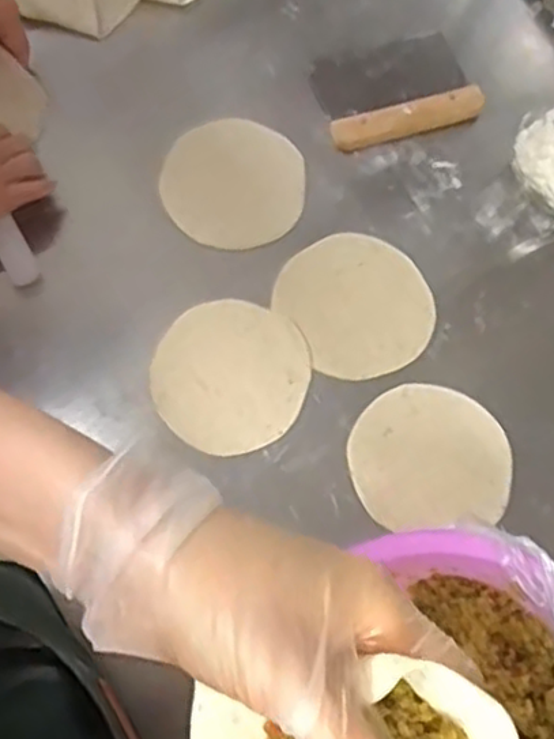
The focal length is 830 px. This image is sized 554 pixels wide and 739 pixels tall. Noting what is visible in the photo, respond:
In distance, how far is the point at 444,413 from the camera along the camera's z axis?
699 millimetres

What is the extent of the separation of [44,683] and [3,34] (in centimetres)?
56.7

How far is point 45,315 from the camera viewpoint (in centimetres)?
76.7

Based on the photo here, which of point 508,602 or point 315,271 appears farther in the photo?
point 315,271

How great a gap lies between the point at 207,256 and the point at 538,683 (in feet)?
1.398

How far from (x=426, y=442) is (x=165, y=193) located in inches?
12.61

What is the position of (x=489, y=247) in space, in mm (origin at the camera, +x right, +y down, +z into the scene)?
(198, -114, 776)

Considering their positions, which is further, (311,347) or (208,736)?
(311,347)

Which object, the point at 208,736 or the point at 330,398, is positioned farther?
the point at 330,398

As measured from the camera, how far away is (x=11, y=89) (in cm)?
73.5

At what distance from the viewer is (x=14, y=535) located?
0.287m

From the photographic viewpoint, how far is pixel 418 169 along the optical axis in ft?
2.522

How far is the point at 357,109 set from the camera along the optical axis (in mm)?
786

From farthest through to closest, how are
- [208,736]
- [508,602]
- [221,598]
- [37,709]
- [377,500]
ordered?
[377,500] → [508,602] → [37,709] → [208,736] → [221,598]

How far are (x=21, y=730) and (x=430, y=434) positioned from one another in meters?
0.389

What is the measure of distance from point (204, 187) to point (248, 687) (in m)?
0.572

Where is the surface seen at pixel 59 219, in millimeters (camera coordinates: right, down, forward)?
(-203, -140, 767)

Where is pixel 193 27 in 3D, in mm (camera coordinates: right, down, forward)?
(-85, -350, 835)

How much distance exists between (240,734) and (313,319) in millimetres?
466

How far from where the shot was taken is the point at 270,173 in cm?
75.6

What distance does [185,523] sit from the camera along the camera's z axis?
0.842ft

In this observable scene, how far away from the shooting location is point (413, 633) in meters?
0.272

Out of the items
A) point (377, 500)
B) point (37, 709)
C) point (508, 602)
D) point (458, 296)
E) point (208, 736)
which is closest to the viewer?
point (208, 736)
